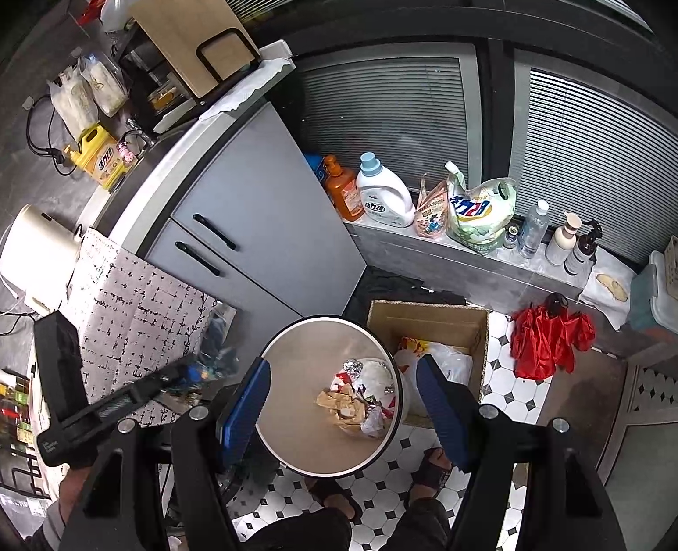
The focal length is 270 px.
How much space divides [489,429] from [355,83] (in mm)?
681

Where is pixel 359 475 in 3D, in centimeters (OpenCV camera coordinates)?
(7.8, 76.3, 82.3)

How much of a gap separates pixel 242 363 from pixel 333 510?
61.2 cm

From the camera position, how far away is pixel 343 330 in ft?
1.32

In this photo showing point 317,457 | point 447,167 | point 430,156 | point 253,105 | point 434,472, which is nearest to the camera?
point 317,457

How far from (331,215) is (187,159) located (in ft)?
1.62

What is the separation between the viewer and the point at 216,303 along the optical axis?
0.52 meters

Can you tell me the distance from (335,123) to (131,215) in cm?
56.6

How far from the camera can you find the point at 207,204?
461mm

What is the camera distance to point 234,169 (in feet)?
1.60

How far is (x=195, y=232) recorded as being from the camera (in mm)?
458

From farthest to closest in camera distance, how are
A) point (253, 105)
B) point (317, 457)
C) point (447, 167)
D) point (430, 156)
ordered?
1. point (430, 156)
2. point (447, 167)
3. point (253, 105)
4. point (317, 457)

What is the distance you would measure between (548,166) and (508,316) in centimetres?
64.2

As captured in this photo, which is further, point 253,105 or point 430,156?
point 430,156

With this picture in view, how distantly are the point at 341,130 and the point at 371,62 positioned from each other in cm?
25.4

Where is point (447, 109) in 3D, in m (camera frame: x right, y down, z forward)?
(0.237, -0.371, 0.482)

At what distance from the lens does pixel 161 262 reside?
41.0cm

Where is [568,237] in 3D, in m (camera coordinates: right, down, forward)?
(0.555, -0.101, 0.473)

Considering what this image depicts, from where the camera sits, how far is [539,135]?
391mm

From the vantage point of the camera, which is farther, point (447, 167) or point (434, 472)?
point (434, 472)

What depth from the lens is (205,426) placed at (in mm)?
68

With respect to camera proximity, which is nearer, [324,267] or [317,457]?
[317,457]

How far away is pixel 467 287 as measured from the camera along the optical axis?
2.936 ft
